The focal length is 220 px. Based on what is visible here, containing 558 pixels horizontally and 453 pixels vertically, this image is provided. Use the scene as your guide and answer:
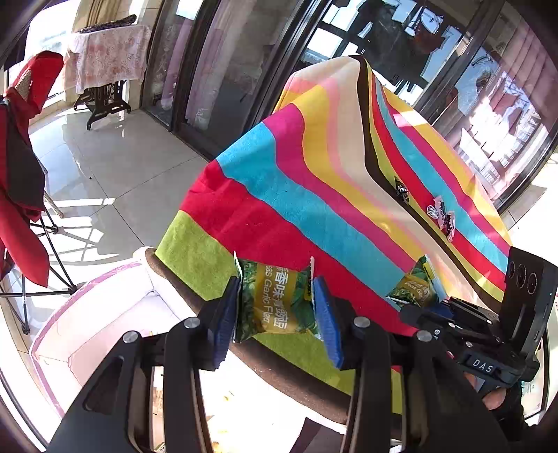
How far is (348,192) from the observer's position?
0.972 feet

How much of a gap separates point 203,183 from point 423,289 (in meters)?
0.23

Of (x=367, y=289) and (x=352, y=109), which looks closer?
(x=367, y=289)

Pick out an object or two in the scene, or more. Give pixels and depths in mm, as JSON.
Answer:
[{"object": "green-and-yellow snack packet", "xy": [274, 301], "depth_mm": 108}, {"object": "striped cloth", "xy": [314, 194], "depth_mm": 255}, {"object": "small dark wrapper", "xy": [400, 190], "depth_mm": 373}]

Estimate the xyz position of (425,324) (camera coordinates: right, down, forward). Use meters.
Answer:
(0.122, 0.079, 0.134)

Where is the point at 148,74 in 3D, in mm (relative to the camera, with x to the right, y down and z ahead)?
(-989, -1181, 1090)

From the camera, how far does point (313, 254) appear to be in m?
0.20

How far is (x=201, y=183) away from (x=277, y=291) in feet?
0.44

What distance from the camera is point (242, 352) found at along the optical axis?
13.1 centimetres

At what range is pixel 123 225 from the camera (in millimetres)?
792

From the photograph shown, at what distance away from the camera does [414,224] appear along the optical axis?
0.35 meters

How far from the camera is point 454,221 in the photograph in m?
0.41

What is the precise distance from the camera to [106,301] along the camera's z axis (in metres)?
0.23

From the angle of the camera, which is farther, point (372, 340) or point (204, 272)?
point (204, 272)

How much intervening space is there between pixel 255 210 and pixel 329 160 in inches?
6.56

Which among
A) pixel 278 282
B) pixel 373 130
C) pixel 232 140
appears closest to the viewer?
pixel 278 282

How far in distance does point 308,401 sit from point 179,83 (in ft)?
4.92

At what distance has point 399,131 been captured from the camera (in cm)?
43.5
